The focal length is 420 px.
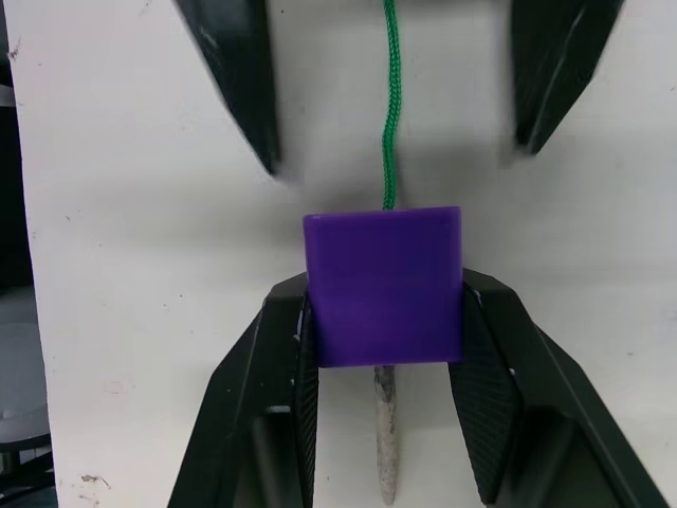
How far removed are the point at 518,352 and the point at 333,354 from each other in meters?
0.033

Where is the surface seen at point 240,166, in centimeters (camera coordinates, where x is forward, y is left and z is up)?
(10.1, 2.3, 2.0)

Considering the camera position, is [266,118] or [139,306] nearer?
[266,118]

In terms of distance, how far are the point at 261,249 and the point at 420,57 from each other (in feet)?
0.197

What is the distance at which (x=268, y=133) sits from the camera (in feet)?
0.288

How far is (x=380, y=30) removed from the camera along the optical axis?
0.099 meters

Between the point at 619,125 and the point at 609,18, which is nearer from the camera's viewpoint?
the point at 609,18

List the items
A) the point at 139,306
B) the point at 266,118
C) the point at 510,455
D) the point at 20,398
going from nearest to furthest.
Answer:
1. the point at 510,455
2. the point at 266,118
3. the point at 139,306
4. the point at 20,398

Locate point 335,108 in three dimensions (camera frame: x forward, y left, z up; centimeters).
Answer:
(10.0, 0.0, 3.4)

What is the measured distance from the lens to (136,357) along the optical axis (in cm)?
10.4

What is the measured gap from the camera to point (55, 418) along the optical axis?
0.344 ft

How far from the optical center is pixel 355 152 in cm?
9.9

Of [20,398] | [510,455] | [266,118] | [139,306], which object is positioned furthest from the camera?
[20,398]

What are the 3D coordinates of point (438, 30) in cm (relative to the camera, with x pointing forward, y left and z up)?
(9.9, -2.5, 5.3)

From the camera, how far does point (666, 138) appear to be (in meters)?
0.097

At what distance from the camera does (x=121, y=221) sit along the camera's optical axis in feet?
0.338

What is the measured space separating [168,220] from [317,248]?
0.046 metres

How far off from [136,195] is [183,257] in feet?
0.064

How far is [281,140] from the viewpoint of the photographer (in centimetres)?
10.0

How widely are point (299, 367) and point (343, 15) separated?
0.273 ft

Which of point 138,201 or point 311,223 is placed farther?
point 138,201

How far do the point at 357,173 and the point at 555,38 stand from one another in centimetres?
4.8

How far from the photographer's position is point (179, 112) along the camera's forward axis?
102 millimetres
